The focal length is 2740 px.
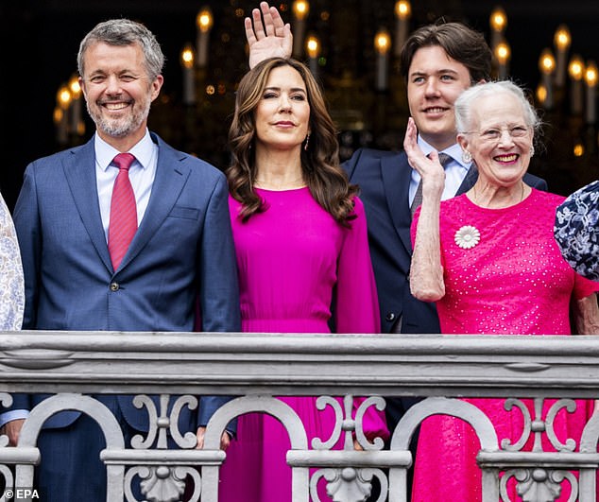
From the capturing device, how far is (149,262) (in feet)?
26.9

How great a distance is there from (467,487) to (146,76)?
171 cm

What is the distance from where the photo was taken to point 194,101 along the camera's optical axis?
1797cm

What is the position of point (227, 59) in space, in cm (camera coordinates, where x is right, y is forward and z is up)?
(-50, 1905, 133)

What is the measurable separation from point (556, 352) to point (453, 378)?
0.90ft

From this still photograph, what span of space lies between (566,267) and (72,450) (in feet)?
5.22

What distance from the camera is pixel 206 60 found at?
17.6m

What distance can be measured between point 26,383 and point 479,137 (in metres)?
2.05

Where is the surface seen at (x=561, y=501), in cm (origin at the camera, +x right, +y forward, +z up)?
(75, 787, -72)

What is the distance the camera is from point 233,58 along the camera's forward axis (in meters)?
18.9

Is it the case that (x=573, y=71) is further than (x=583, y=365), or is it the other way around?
(x=573, y=71)

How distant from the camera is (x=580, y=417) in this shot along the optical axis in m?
8.23

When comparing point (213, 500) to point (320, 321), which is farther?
point (320, 321)

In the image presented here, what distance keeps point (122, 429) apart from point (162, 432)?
899 millimetres

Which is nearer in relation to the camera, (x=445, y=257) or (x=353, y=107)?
(x=445, y=257)

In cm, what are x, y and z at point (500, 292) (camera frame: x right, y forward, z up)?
(61, 828, -13)

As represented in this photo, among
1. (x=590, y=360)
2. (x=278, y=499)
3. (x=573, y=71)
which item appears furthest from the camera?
(x=573, y=71)

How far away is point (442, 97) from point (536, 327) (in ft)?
5.85

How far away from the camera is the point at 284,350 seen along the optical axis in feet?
23.2

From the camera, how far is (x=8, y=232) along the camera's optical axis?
779cm

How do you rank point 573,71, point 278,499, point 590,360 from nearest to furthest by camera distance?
1. point 590,360
2. point 278,499
3. point 573,71

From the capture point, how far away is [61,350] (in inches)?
281

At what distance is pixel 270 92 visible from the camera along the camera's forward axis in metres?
9.19
